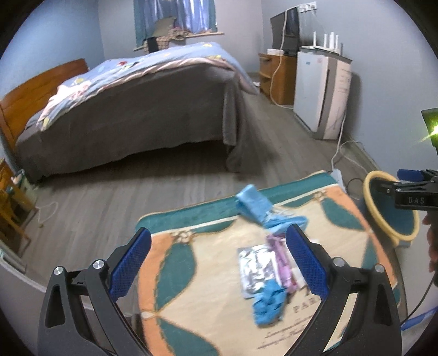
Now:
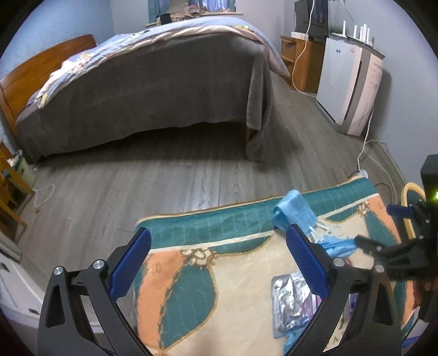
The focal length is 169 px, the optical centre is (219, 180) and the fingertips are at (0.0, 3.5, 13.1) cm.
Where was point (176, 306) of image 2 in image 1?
[168, 274]
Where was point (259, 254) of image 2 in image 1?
[227, 233]
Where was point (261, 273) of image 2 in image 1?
[230, 247]
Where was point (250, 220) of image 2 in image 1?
[220, 210]
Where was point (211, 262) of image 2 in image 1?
[192, 240]
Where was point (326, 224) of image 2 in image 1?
[282, 209]
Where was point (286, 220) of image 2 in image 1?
[245, 206]
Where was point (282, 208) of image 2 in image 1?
[239, 197]
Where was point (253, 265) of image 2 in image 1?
[223, 241]
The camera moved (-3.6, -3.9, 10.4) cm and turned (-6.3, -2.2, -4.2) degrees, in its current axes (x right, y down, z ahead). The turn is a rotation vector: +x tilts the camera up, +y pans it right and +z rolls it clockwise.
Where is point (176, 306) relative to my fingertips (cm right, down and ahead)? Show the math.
In image 1: (168, 274)
Lens distortion: too large to triangulate
Depth ≈ 18.1 cm
Right of the camera ≈ -5.9 cm
Down from the camera ≈ 17.4 cm
From the fingertips = (right, down, depth) − fingertips = (-5.9, 17.4, 18.1) − (0.0, 3.5, 13.1) = (-5.9, 13.9, 5.0) cm
Between the fingers? no
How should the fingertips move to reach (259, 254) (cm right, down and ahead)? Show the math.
In image 1: (227, 233)
Lens distortion: too large to triangulate
Depth ≈ 22.7 cm
Right of the camera ≈ 5.9 cm
Down from the camera ≈ 10.8 cm
From the fingertips = (right, down, depth) − fingertips = (5.9, 10.8, 22.7) − (0.0, 3.5, 13.1) = (5.9, 7.3, 9.6) cm
Between the fingers? no
